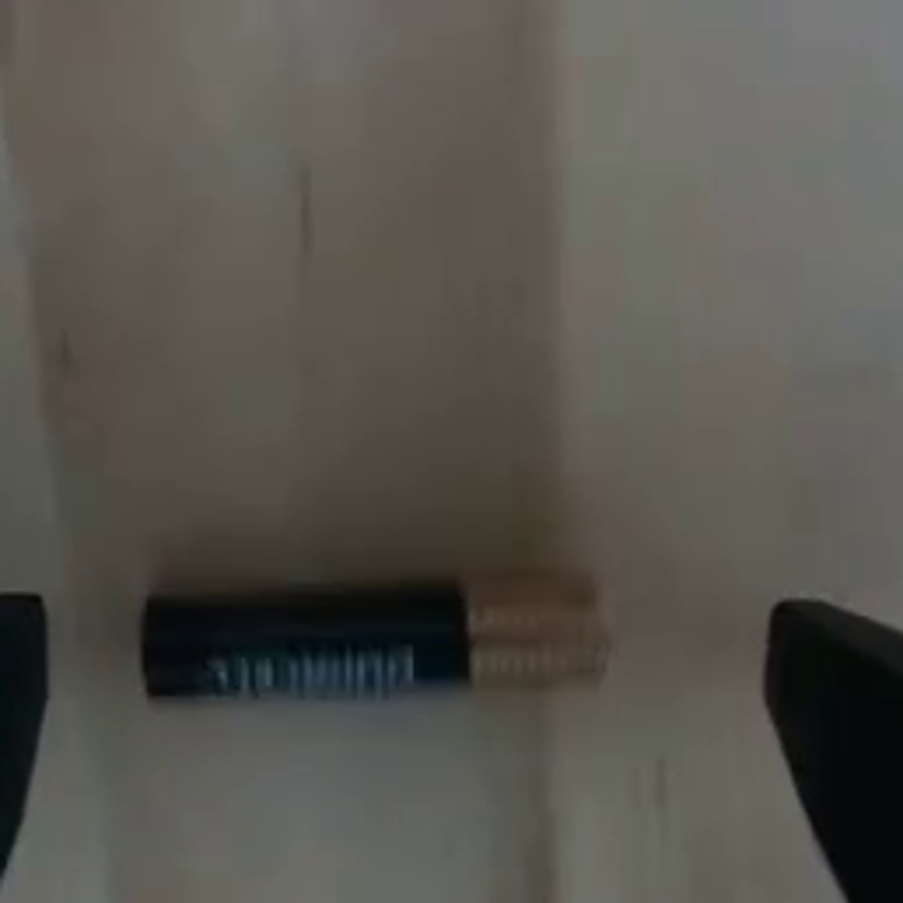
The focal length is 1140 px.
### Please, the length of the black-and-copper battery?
About 0.043 meters.

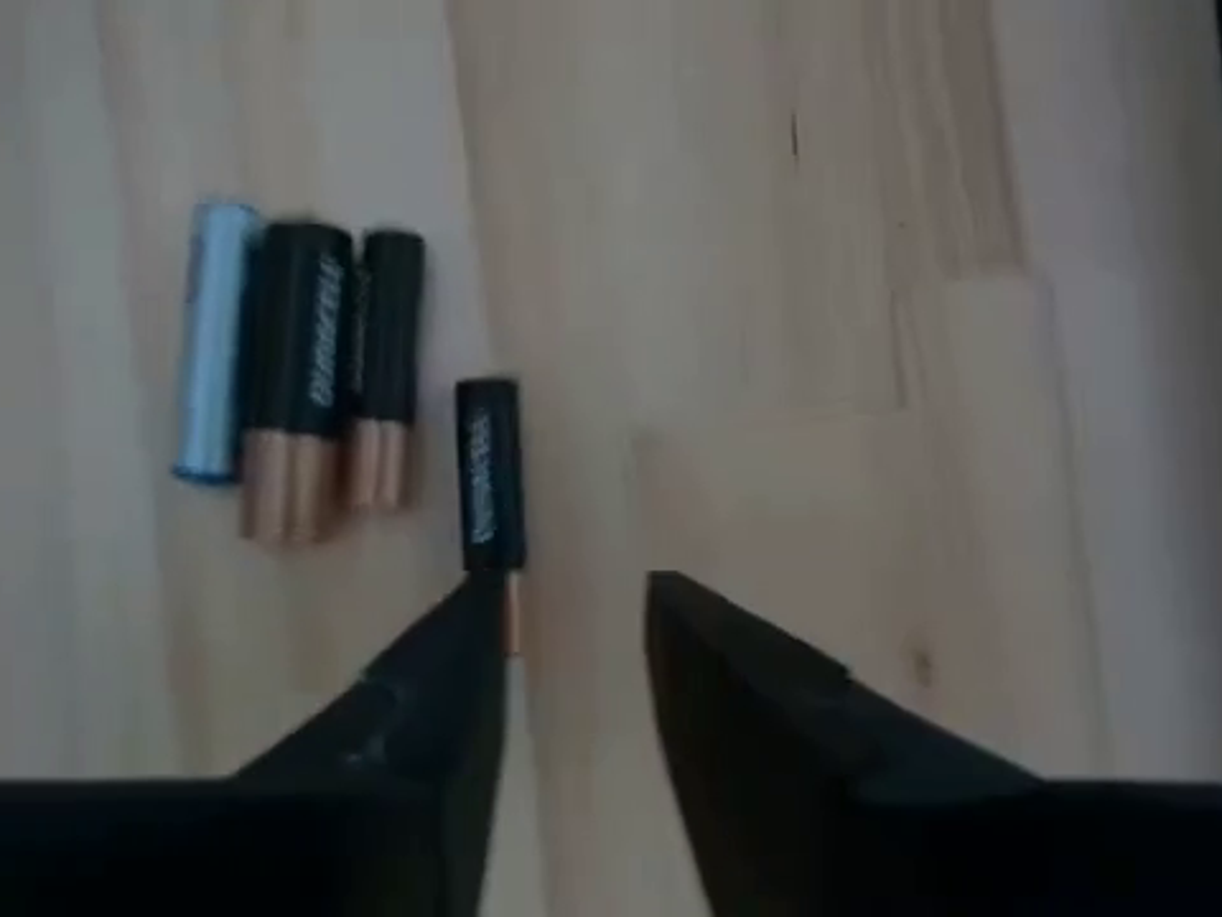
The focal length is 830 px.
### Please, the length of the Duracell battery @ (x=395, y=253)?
About 0.042 meters.

